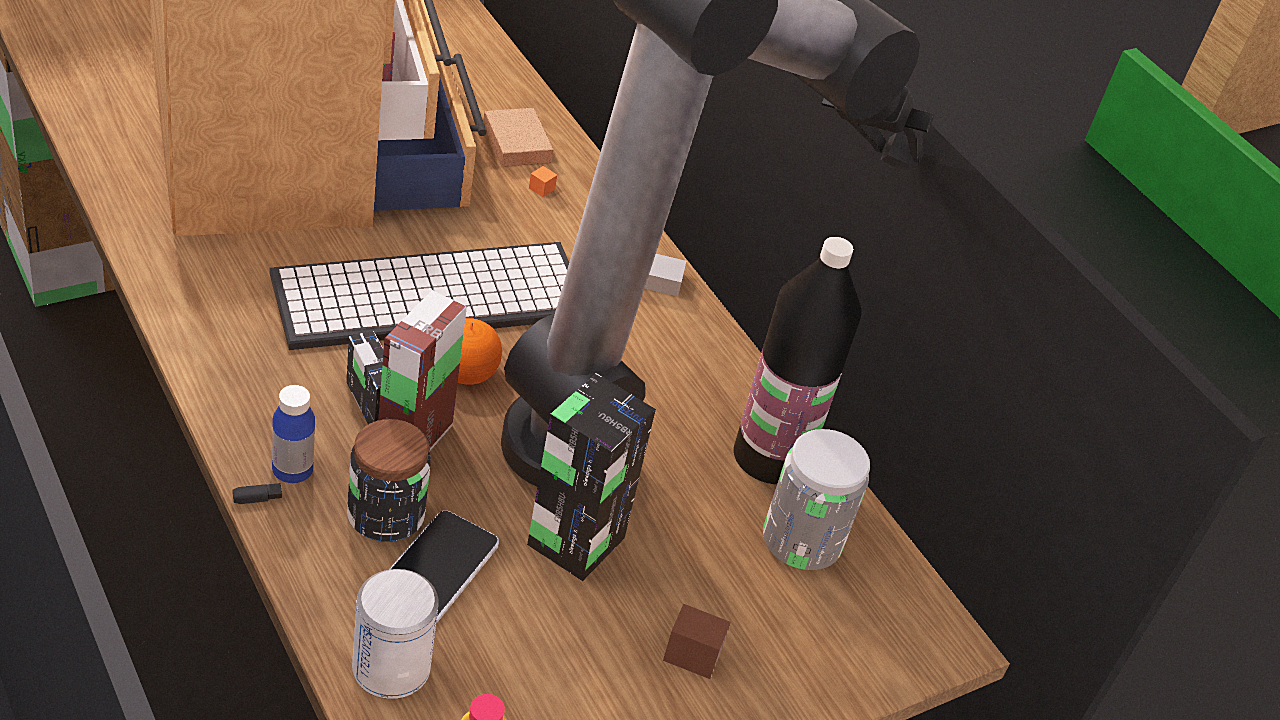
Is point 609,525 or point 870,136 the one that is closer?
point 609,525

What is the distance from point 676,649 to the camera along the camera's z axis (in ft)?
5.285

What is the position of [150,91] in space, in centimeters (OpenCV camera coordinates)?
(-64.0, -35.1, 214.9)

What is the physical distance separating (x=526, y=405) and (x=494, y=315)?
0.169m

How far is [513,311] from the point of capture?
1.934 meters

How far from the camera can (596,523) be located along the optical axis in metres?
1.623

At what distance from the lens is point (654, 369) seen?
192.7cm

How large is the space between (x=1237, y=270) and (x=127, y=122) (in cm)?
240.7

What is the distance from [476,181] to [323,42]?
35.4 centimetres

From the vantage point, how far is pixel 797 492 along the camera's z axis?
1.672 meters

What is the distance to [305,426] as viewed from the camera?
65.59 inches

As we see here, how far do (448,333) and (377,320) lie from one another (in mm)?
243

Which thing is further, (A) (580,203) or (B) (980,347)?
(A) (580,203)

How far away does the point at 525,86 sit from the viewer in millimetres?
2294

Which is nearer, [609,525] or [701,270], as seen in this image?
[609,525]

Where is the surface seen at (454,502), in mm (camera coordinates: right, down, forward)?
(-196, 150, 1732)

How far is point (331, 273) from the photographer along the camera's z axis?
1930mm
